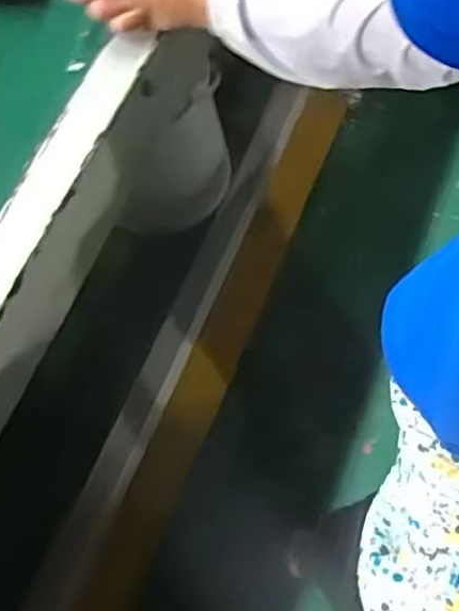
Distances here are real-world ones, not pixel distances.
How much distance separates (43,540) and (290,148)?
2.766 ft

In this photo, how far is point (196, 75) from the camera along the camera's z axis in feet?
3.861

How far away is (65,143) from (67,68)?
104mm

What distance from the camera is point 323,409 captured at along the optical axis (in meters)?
1.275

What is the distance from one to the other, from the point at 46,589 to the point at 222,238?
0.646 m

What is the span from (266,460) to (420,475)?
974mm

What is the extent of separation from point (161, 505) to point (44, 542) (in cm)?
19.0

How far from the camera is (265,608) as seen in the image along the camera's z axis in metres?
1.278

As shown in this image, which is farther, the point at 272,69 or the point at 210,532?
the point at 210,532

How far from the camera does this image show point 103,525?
4.169ft

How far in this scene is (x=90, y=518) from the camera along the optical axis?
1.264 metres

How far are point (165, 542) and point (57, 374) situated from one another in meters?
0.349

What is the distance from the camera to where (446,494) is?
332 millimetres

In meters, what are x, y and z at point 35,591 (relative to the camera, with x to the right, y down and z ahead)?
(-0.292, 0.443, 1.212)

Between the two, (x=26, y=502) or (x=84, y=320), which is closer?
(x=26, y=502)

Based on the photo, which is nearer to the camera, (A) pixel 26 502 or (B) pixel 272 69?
(B) pixel 272 69

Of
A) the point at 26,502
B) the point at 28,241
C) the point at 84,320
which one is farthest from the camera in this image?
the point at 84,320

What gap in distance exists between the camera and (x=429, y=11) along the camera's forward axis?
555 millimetres

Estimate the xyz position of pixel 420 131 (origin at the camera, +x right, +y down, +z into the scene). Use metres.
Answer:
(0.400, -0.365, 1.435)

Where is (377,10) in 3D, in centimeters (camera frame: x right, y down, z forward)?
(12.7, -25.4, 58.8)

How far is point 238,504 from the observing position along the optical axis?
1.300m

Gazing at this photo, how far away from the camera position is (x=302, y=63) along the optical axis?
2.214ft

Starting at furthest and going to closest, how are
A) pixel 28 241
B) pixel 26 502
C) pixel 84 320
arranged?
pixel 84 320 > pixel 26 502 > pixel 28 241
